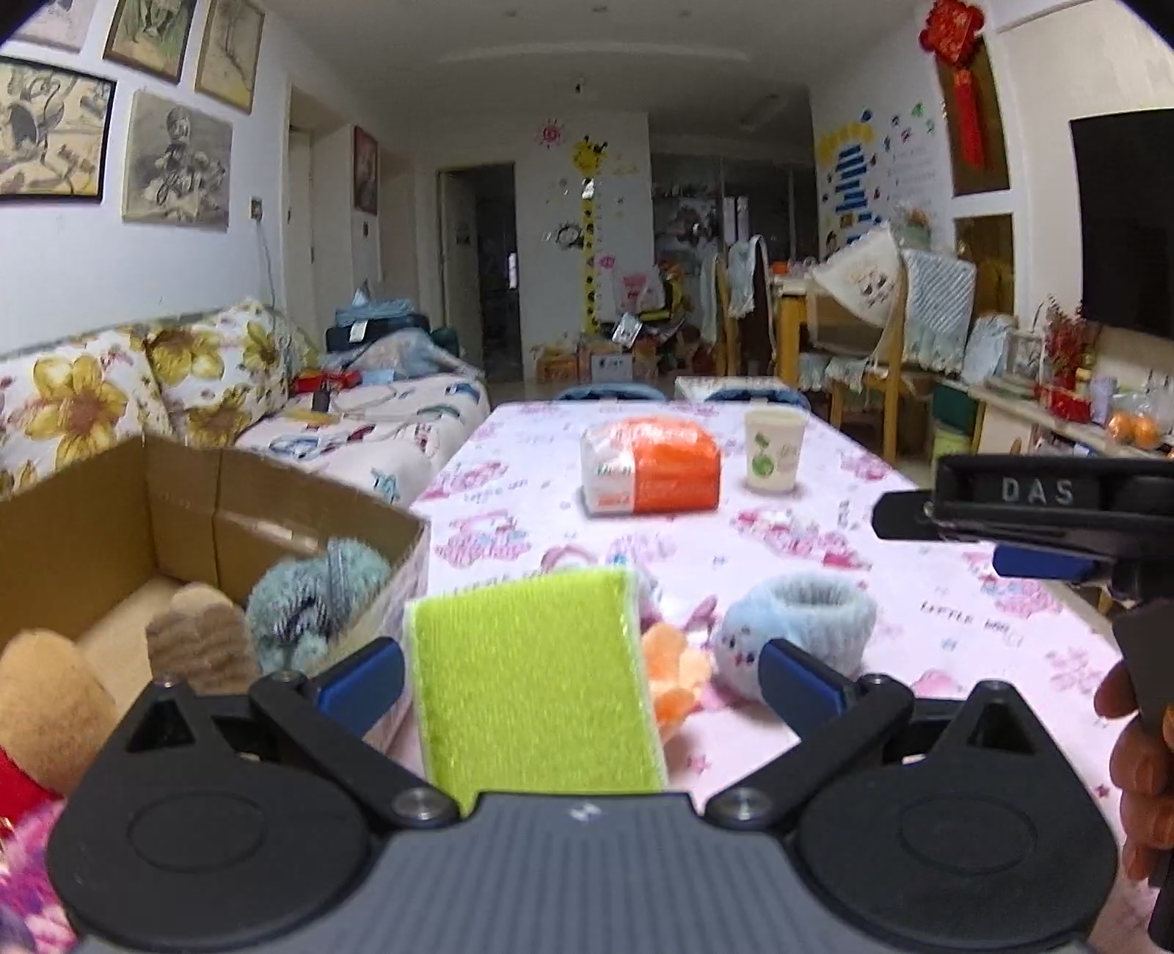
**Question:** Would a depth camera at this viewpoint give the lime-green sponge a lesser depth reading than the paper cup?
**Answer:** Yes

**Question:** Is the lime-green sponge the wrong answer to 'which is more to the right in this image, the lime-green sponge or the paper cup?'
**Answer:** Yes

**Question:** If the paper cup is towed to the right on screen, is it being pulled toward the lime-green sponge?
**Answer:** No

**Question:** If pixel rows were numbered from the bottom of the photo upward, which of the orange tissue pack or the lime-green sponge would sit on a lower-numbered row?
**Answer:** The lime-green sponge

**Question:** If the camera's view of one object were obstructed by the other after lining them up, which would be getting obstructed, the lime-green sponge or the paper cup?
**Answer:** The paper cup

